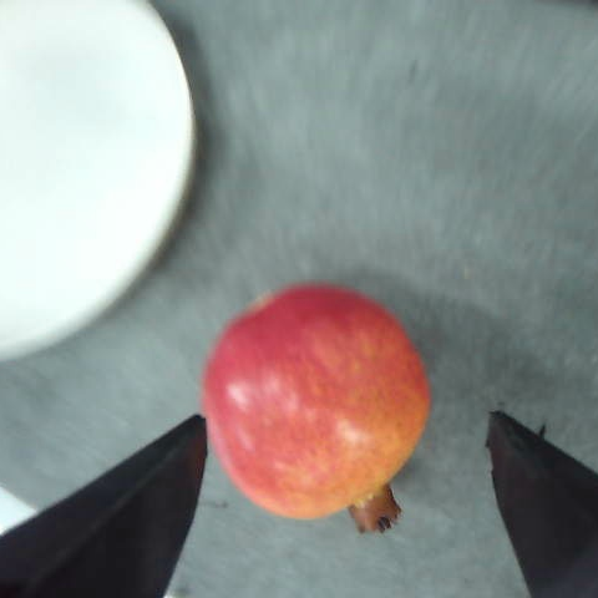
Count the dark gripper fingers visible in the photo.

Two fingers

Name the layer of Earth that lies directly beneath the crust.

The mantle

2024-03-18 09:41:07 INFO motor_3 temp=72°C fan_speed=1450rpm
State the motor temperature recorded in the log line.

72°C

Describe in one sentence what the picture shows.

A red and yellow pomegranate lies on a grey surface near a round white plate, with two dark gripper fingers reaching in from the bottom.

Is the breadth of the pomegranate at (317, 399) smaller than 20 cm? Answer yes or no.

yes

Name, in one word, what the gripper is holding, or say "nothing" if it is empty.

Nothing

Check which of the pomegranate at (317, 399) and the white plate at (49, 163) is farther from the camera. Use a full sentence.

Comparing the white plate at (49, 163) and the pomegranate at (317, 399), the more distant object is the white plate.

